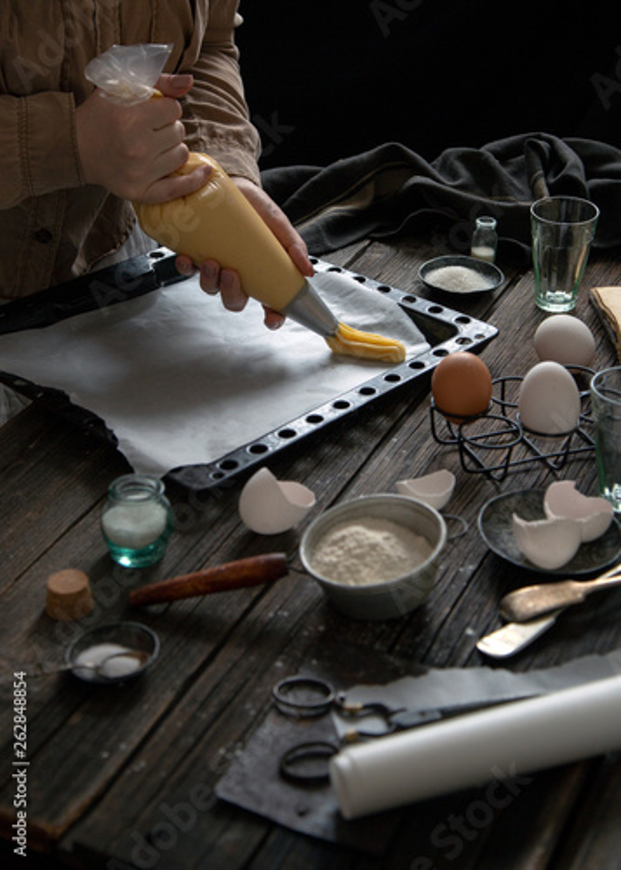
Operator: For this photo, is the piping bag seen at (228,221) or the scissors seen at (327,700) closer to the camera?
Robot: The scissors
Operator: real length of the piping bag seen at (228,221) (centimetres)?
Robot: Around 34.4 centimetres
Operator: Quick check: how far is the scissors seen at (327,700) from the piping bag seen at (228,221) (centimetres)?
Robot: Around 47.5 centimetres
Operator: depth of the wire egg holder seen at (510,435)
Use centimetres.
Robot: Around 125.9 centimetres
